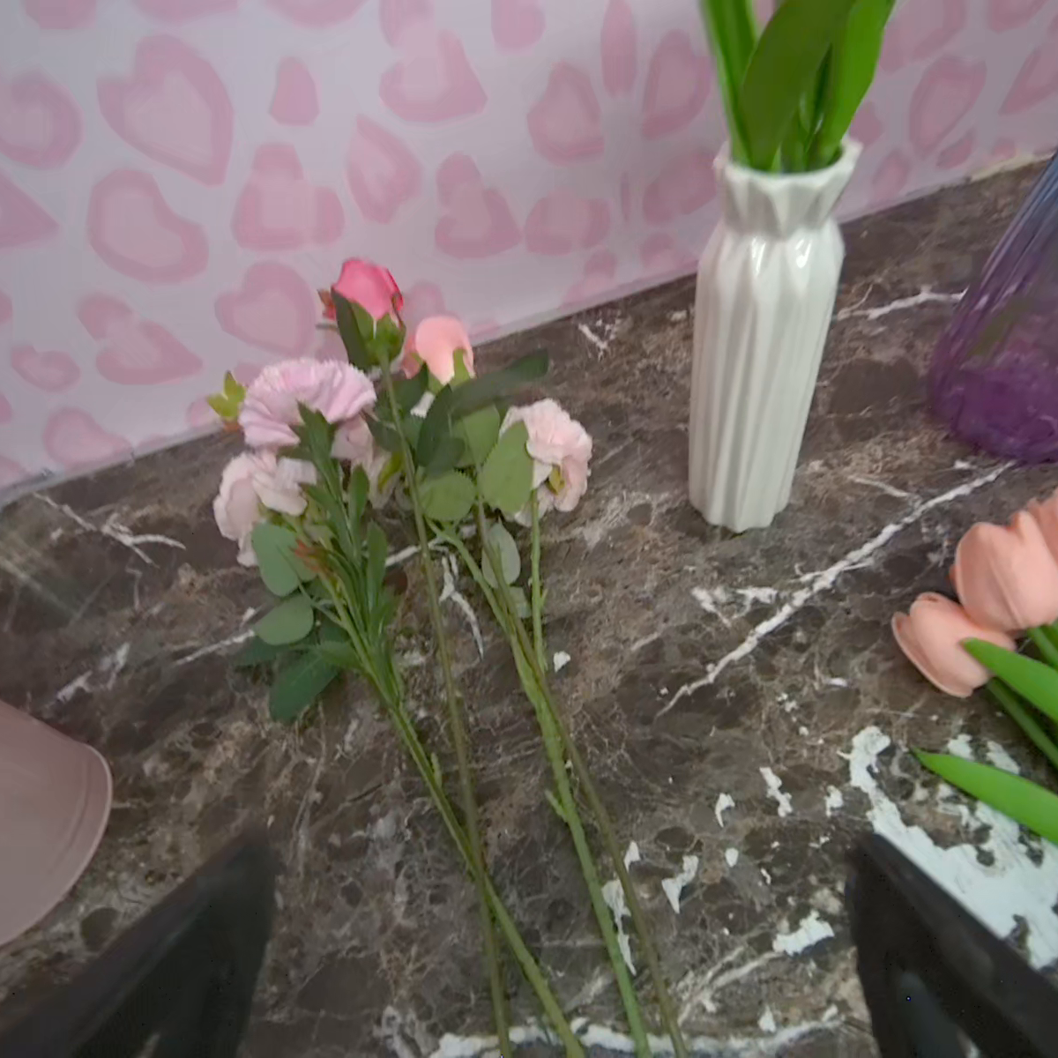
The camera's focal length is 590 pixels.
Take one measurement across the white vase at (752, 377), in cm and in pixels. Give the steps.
Physical size ≈ 17.6 cm
Edges: (728, 528), (785, 174)
Apparent size = sqrt((785 - 728)^2 + (528 - 174)^2) = 359 px
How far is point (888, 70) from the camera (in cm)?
50.0
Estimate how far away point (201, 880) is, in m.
0.080
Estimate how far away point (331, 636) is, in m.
0.331
